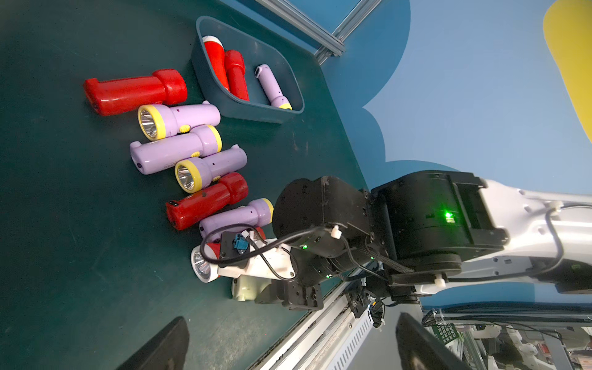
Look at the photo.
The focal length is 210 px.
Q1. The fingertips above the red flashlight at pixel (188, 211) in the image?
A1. No

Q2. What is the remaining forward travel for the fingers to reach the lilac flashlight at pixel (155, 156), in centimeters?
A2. ~19.4 centimeters

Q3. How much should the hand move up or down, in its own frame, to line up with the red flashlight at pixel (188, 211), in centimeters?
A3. 5.4 centimeters down

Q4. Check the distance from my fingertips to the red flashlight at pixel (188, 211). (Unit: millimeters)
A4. ~229 millimeters

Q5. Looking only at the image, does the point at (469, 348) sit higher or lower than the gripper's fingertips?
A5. Lower

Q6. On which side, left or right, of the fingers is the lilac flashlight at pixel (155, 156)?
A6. Left

